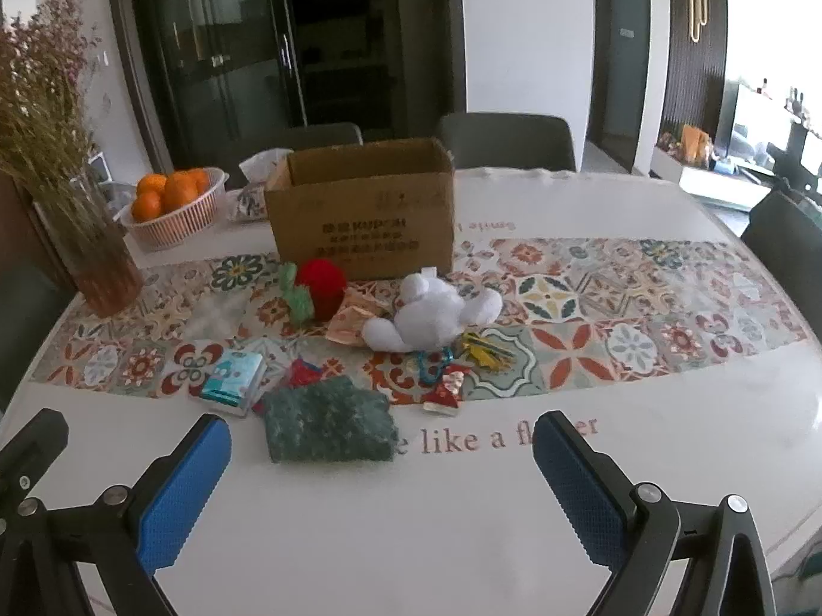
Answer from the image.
Operator: Is the white plush toy's pixel column index in the image lower than the tissue pack's?
Robot: no
Operator: Sweeping your eyes across from the right edge, would the tissue pack be seen before or after the midpoint?
Robot: after
